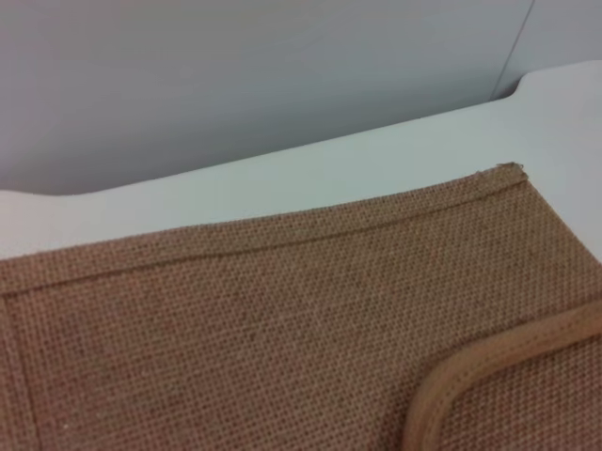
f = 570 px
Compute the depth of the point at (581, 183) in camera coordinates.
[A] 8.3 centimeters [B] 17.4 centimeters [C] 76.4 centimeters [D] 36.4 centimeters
[D] 36.4 centimeters
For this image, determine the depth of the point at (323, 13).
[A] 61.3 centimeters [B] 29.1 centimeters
[B] 29.1 centimeters
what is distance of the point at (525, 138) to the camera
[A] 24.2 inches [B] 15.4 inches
[B] 15.4 inches
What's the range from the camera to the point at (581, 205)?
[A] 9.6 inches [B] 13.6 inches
[B] 13.6 inches
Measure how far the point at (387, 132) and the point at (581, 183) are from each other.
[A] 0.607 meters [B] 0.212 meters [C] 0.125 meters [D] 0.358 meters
[C] 0.125 meters
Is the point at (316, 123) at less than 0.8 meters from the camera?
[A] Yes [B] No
[A] Yes
